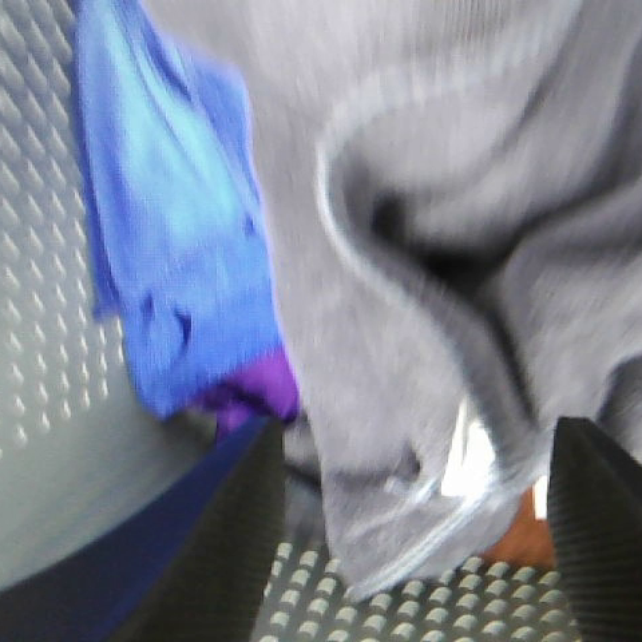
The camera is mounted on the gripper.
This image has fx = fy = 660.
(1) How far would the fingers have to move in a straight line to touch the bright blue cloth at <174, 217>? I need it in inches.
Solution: 5.9
